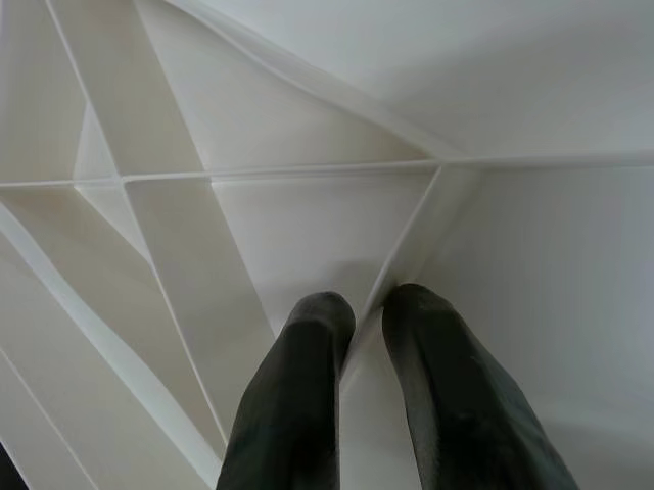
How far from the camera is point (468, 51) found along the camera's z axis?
8.2cm

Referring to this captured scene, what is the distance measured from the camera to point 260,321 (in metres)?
0.132

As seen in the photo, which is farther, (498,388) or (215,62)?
(215,62)

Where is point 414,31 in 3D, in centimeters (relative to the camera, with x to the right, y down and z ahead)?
(1.7, -4.5, 8.6)

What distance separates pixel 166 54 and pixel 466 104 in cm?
9.4

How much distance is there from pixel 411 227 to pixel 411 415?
4.0 centimetres

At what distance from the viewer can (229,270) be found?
5.18 inches

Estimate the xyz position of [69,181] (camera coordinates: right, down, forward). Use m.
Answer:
(-0.101, -0.025, 0.160)

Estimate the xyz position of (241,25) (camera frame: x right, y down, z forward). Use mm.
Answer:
(-24, -58, 109)

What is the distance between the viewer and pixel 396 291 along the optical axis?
86mm

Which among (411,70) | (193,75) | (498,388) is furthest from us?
(193,75)

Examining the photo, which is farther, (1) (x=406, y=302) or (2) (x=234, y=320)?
(2) (x=234, y=320)

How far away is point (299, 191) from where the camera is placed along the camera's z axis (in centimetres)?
11.3

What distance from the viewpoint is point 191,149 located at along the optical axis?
13.0 cm

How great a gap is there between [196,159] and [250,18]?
0.149ft

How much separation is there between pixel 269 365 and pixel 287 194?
5.7 centimetres

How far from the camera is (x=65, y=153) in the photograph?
15.8 cm

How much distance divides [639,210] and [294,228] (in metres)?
0.079

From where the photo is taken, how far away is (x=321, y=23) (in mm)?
97

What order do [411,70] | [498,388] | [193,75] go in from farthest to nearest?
[193,75] > [411,70] > [498,388]

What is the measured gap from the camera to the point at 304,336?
0.245 ft
